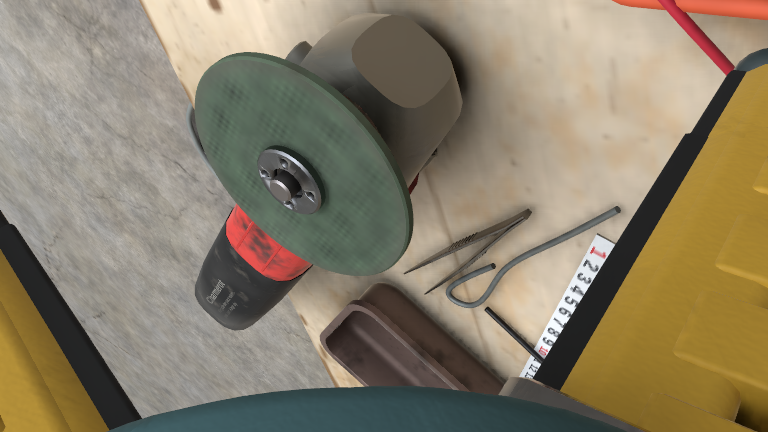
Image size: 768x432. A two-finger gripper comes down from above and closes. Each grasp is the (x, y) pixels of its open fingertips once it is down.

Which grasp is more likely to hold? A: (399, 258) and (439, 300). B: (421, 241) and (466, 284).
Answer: B

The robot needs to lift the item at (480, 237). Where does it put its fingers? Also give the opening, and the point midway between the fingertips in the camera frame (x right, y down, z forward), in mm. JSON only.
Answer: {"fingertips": [[414, 227], [480, 294]], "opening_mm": 51, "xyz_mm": [34, 25, 386]}

